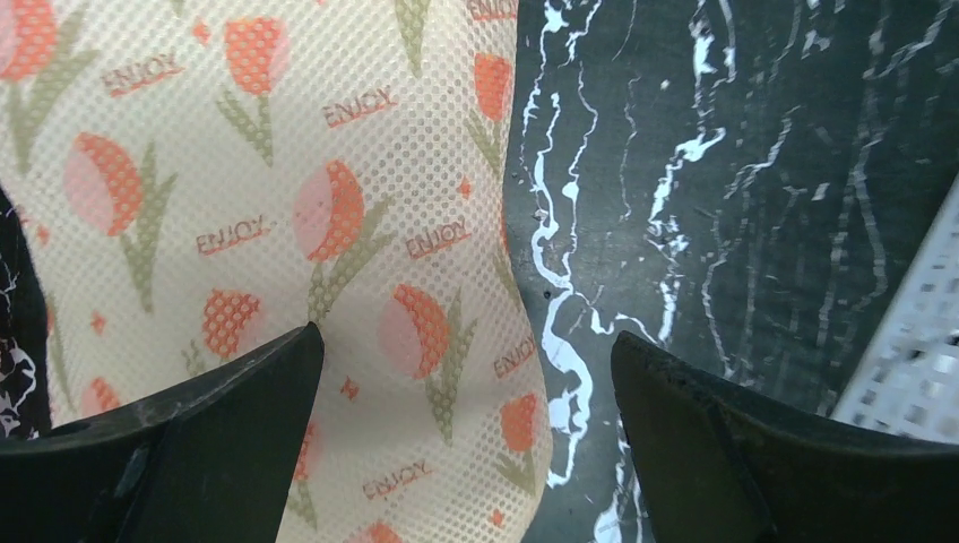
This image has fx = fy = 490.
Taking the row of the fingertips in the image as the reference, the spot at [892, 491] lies below it.
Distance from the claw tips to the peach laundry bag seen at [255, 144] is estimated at 8.5 cm.
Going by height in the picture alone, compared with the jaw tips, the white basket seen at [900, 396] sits lower.
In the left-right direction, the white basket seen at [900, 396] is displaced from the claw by 16.6 cm to the right.
